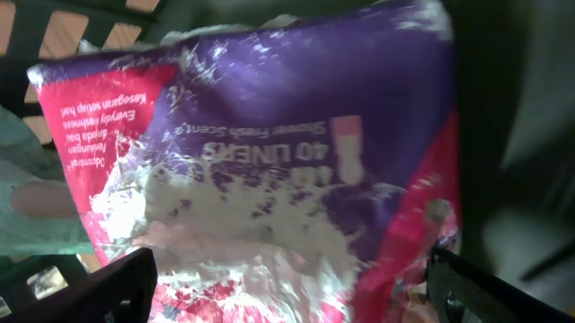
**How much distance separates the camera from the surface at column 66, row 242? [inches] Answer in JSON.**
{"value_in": 5.6}

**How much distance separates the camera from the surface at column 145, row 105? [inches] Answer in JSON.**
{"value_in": 3.5}

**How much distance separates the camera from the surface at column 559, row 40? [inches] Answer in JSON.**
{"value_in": 3.3}

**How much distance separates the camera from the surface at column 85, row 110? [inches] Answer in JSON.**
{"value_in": 3.7}

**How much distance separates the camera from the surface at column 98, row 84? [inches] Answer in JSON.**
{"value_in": 3.6}

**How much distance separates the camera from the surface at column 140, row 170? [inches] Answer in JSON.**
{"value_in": 3.6}

